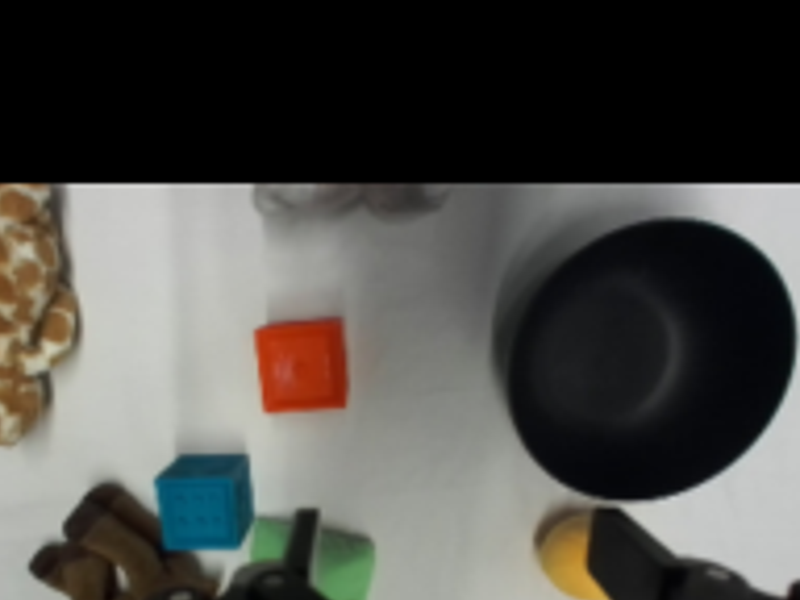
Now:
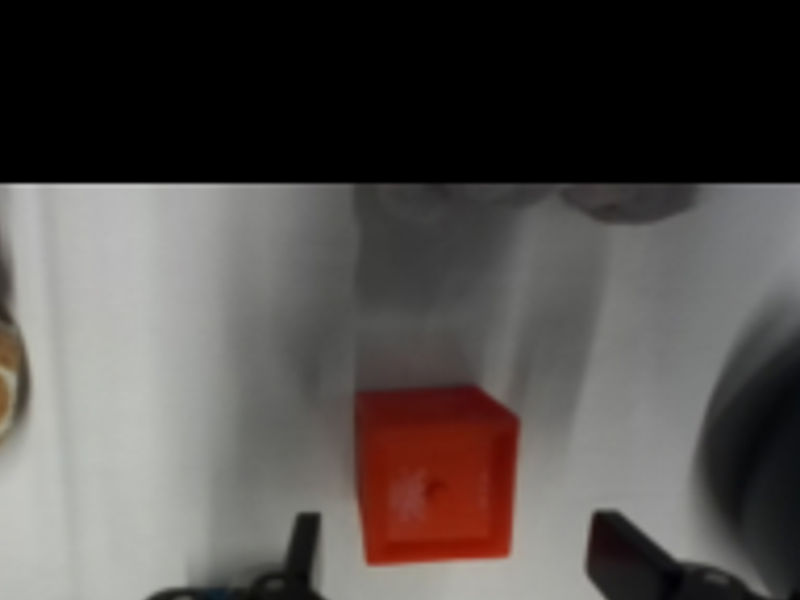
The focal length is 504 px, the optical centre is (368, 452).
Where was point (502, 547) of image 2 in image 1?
[341, 402]
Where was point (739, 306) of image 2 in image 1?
[498, 262]
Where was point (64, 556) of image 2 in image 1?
[101, 432]
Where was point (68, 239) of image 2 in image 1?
[101, 239]
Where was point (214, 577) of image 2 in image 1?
[191, 446]
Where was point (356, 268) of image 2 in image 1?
[262, 248]
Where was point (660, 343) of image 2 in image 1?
[452, 287]
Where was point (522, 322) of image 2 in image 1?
[364, 277]
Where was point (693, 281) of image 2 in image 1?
[466, 248]
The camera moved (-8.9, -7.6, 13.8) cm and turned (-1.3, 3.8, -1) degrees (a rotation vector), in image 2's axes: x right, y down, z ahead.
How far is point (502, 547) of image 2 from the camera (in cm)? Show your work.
In image 1: (341, 402)
Lens distortion: small
Without the rotation = (341, 402) rotated by (1.3, -3.8, 1) degrees = (308, 389)
Disparity in x = 308 - 502 = -194 px
Pixels from centre = 308 - 368 = -60 px
Depth = (focal length * move right - pixels from centre * move ahead) / disparity = (504 * (-8.9) - (-60) * 13.8) / (-194) = (-4485.6 - (-828)) / (-194) = -3657.6 / (-194) = 18.9 cm
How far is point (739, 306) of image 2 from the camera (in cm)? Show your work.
In image 1: (498, 262)
Lens distortion: small
Without the rotation = (498, 262) rotated by (1.3, -3.8, 1) degrees = (467, 254)
Disparity in x = 467 - 739 = -272 px
Pixels from centre = 467 - 368 = 99 px
Depth = (focal length * move right - pixels from centre * move ahead) / disparity = (504 * (-8.9) - 99 * 13.8) / (-272) = (-4485.6 - 1366.2) / (-272) = -5851.8 / (-272) = 21.5 cm
